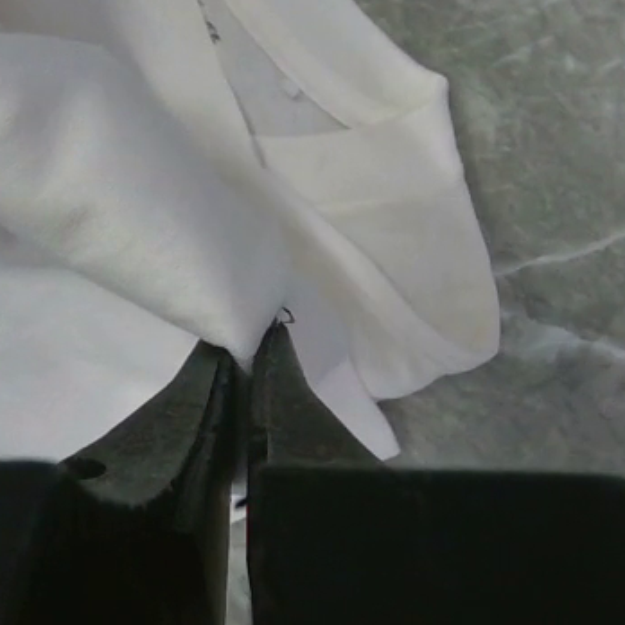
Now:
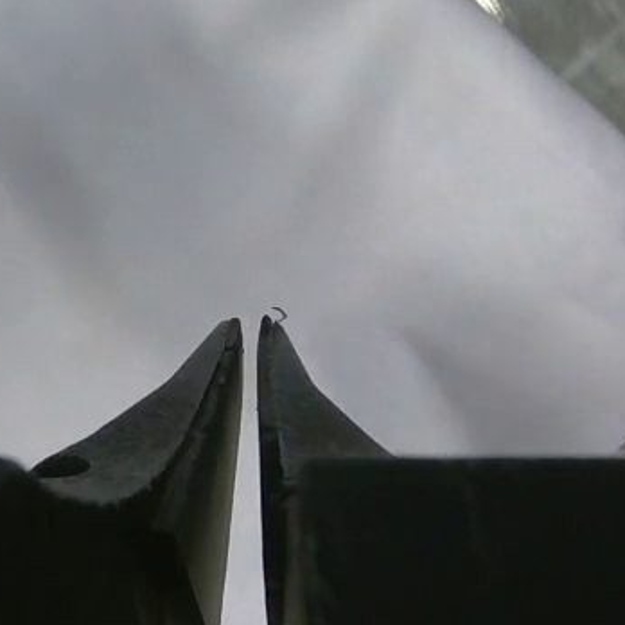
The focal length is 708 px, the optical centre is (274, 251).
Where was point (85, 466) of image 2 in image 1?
on the gripper
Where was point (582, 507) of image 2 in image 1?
on the gripper
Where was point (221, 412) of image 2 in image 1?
on the gripper
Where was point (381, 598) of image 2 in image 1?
on the gripper
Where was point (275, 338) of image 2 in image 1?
on the gripper
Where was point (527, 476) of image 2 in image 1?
on the gripper
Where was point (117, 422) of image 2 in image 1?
on the gripper
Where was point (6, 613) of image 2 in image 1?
on the gripper
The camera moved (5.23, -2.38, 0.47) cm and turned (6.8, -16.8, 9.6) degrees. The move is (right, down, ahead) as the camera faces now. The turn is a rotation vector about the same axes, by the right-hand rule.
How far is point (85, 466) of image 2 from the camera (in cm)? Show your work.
Match in image 1: it moves with the camera, so can't triangulate
Depth: about 7.4 cm
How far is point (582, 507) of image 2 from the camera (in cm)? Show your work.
Match in image 1: it moves with the camera, so can't triangulate
Depth: about 3.2 cm
